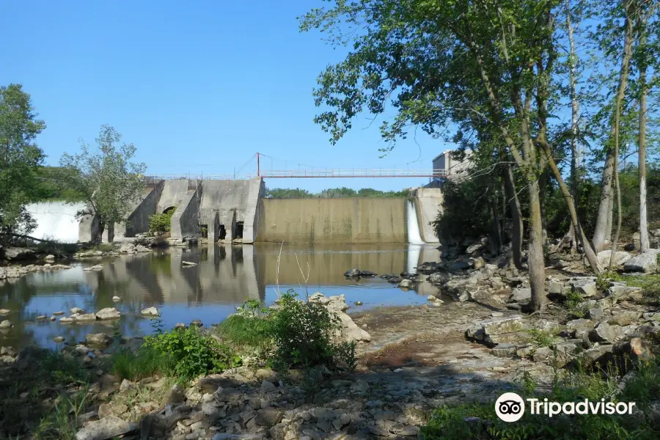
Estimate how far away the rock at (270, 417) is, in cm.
433.6
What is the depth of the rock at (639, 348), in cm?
493.4
